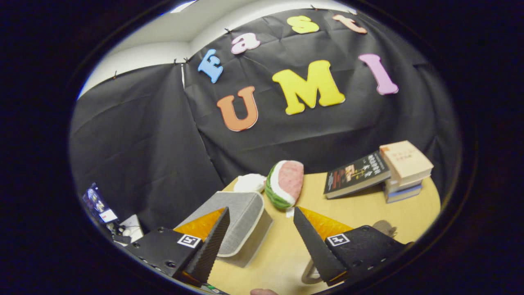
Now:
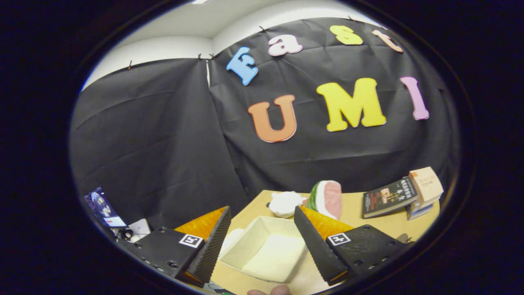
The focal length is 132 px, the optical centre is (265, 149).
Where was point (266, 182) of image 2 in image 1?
[239, 169]
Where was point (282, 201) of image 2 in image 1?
[245, 182]
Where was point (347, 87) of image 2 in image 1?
[301, 72]
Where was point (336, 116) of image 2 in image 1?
[293, 99]
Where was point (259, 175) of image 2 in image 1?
[232, 163]
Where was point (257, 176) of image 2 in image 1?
[231, 165]
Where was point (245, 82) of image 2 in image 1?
[213, 81]
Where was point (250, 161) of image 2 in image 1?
[222, 151]
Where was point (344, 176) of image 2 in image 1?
[307, 157]
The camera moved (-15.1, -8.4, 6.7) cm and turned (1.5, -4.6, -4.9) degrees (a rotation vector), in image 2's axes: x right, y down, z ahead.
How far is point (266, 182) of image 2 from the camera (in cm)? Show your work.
Same point in image 1: (239, 169)
Lens distortion: too large to triangulate
Depth by eye ≈ 100.8 cm
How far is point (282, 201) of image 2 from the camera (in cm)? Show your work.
Same point in image 1: (245, 182)
Lens distortion: too large to triangulate
Depth by eye ≈ 55.8 cm
